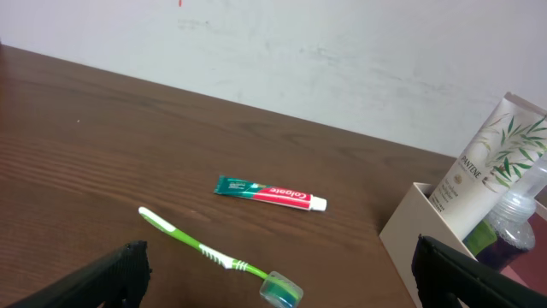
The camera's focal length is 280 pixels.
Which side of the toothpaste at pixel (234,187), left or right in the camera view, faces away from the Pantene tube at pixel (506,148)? Left.
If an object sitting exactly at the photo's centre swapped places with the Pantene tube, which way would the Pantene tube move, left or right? Left.
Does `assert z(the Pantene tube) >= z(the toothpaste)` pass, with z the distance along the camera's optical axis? No.
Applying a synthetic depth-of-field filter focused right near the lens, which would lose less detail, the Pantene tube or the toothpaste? The Pantene tube.
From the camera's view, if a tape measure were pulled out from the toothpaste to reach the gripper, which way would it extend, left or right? Right.
